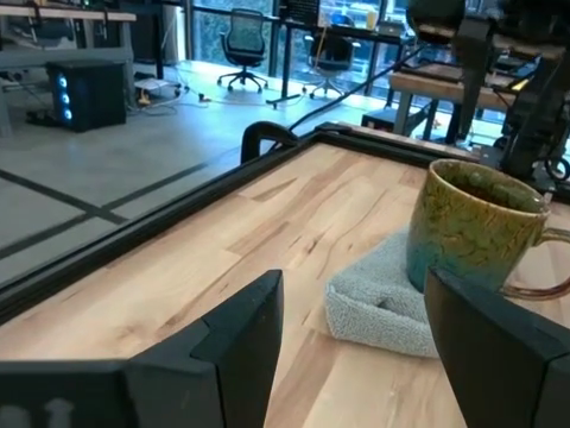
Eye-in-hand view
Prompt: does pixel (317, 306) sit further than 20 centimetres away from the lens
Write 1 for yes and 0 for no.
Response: 1

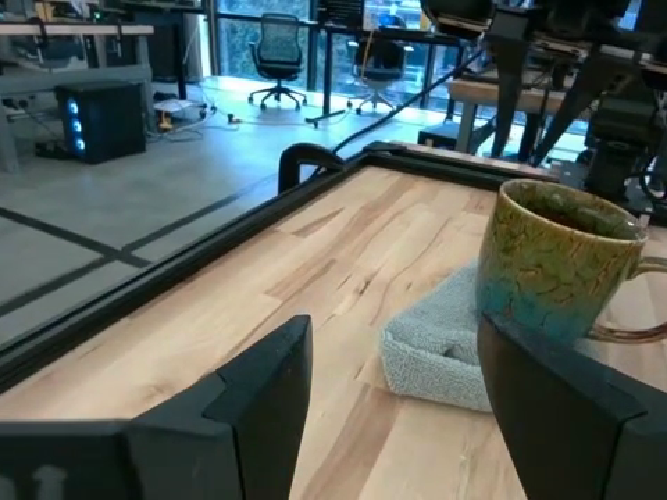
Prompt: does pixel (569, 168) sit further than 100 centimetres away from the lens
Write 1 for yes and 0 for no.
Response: 0

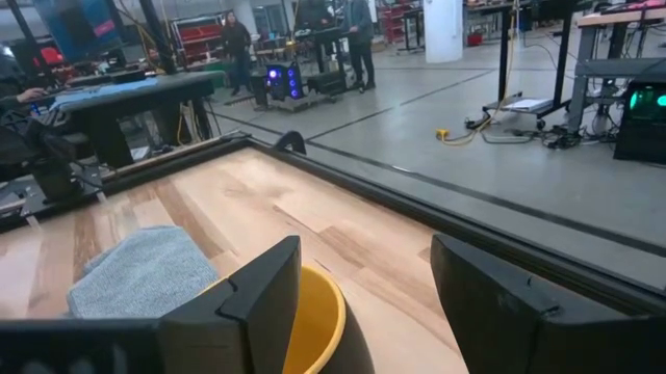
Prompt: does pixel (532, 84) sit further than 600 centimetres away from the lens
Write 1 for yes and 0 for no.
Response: 0

